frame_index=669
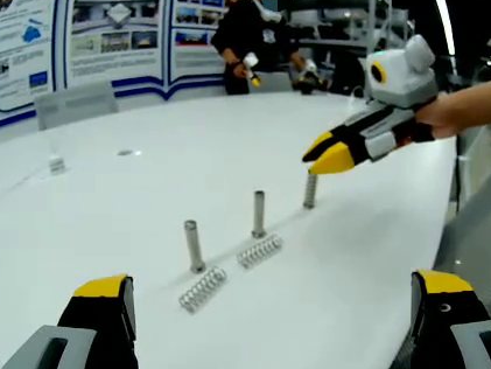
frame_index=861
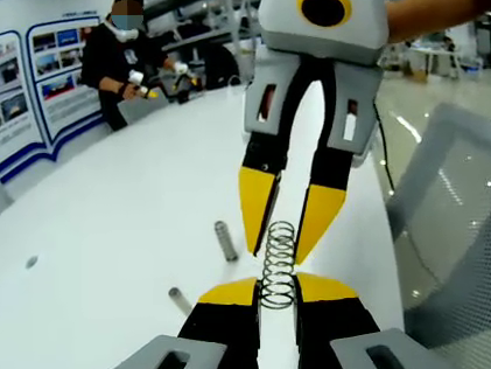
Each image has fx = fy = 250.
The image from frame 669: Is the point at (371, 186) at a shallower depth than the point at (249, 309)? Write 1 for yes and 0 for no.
0
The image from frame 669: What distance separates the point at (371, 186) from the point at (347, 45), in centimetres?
217.9 cm
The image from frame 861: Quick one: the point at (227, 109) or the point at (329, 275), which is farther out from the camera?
the point at (227, 109)
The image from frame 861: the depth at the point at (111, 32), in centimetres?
108.2 cm
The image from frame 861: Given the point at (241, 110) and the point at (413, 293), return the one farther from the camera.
the point at (241, 110)
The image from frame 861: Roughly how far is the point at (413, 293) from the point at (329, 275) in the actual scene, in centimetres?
9.9 cm
